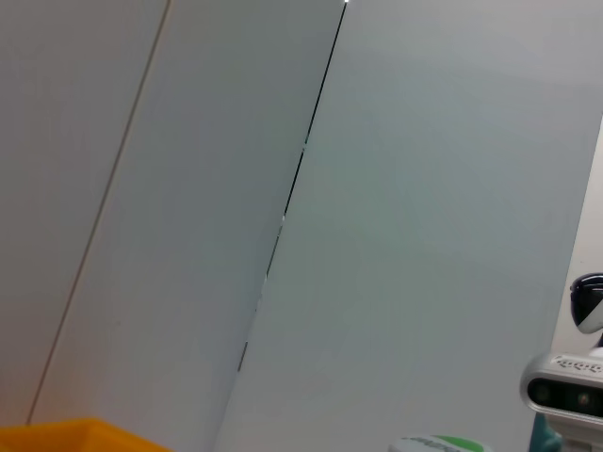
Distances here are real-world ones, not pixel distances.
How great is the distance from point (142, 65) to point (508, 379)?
22.68 inches

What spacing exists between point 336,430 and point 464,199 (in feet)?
1.192

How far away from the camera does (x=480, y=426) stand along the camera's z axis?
737 mm

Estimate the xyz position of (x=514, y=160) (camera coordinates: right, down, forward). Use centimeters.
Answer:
(30.0, -9.3, 78.9)

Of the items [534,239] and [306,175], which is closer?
[534,239]

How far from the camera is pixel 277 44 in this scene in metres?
0.727

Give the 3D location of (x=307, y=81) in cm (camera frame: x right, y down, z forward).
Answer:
(1.9, -21.5, 84.1)

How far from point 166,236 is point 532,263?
47.5cm

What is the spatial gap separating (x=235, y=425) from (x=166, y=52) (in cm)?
53.8

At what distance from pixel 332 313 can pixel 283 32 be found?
0.387 m

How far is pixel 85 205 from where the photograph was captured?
1.555 ft

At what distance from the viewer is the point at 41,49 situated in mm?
399

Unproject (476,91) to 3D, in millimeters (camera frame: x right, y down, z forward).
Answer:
(258, -195, 823)

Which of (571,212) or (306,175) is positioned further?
(306,175)

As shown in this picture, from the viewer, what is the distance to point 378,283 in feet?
2.657

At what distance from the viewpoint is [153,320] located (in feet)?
2.004

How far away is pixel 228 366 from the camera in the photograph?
818 millimetres

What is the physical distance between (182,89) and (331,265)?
1.216 feet

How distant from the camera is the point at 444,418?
0.751 metres

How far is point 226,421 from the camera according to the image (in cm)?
83.4
